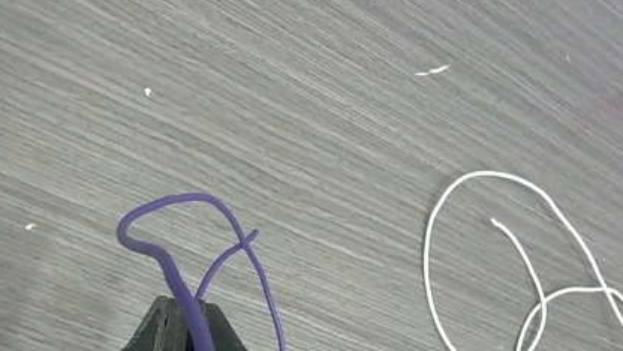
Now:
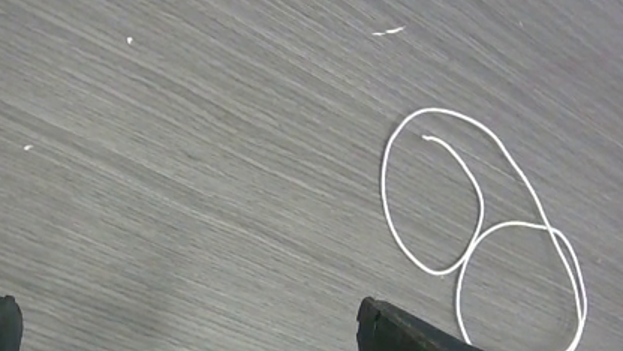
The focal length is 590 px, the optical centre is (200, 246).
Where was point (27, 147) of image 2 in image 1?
[29, 226]
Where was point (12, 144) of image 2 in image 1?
[11, 223]
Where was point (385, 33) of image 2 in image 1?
[429, 73]
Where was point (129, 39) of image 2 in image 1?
[147, 90]
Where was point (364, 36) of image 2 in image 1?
[407, 77]
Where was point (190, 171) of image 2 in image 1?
[222, 244]
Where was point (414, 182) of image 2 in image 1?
[466, 240]
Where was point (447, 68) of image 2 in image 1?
[495, 109]
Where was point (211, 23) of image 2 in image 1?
[240, 68]
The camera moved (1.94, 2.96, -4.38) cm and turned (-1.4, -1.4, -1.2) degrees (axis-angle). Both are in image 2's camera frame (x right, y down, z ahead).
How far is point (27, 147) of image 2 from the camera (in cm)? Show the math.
Match in image 1: (29, 226)
Lens distortion: small
Without the rotation = (29, 226) rotated by (1.4, 1.4, 1.2) degrees = (45, 208)
Shift in y = 208 - 147 = 61 px
Pixels from centre = 208 - 246 = -38 px
Depth = (focal length * move down - pixels from centre * move ahead) / shift = (590 * 2.96 - (-38) * (-4.38)) / 61 = (1746.4 - 166.44) / 61 = 1579.96 / 61 = 25.9 cm
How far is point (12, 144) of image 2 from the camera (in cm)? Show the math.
Match in image 1: (11, 223)
Lens distortion: small
Without the rotation = (11, 223) rotated by (1.4, 1.4, 1.2) degrees = (27, 205)
Shift in y = 205 - 144 = 61 px
Pixels from centre = 205 - 246 = -41 px
Depth = (focal length * move down - pixels from centre * move ahead) / shift = (590 * 2.96 - (-41) * (-4.38)) / 61 = (1746.4 - 179.58) / 61 = 1566.82 / 61 = 25.7 cm
